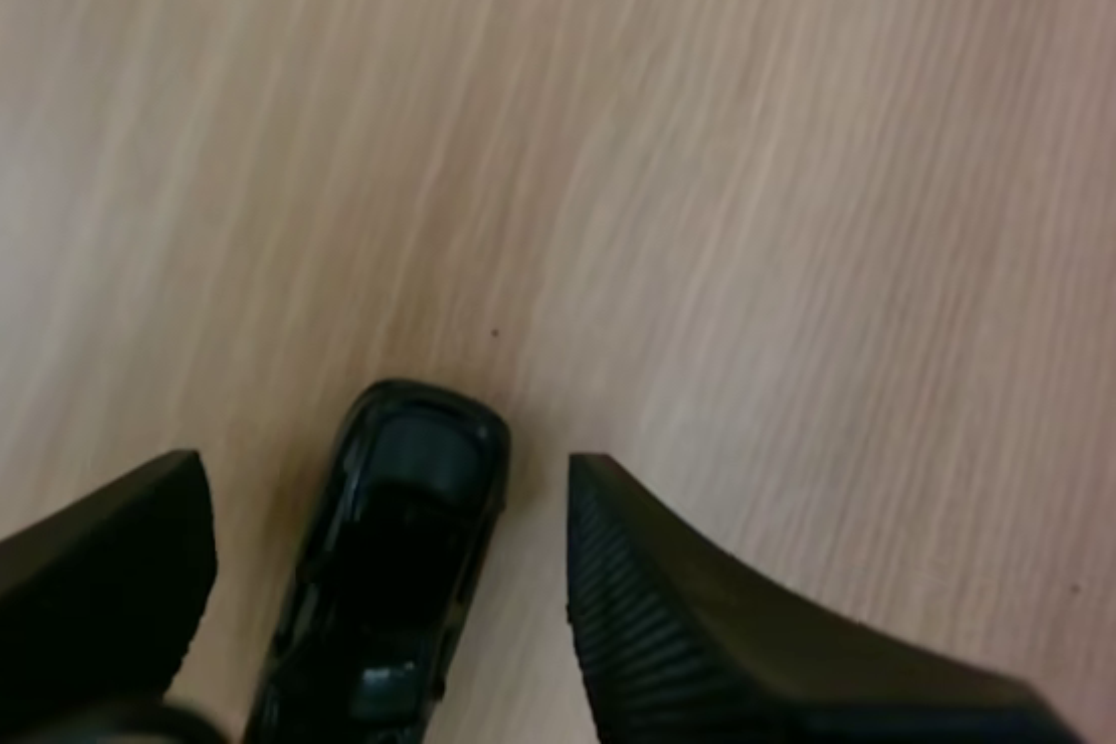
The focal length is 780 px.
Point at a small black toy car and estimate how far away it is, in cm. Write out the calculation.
Location: (413, 497)
Edges: (302, 552), (467, 605)
Apparent size = sqrt((467 - 302)**2 + (605 - 552)**2) = 173 px
Physical size ~ 2.6 cm
Distance from the camera = focal length * physical size / apparent size = 780 * 2.6 / 173 = 11.7 cm
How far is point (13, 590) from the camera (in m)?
0.075
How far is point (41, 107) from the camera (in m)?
0.128
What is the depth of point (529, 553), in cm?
13.7
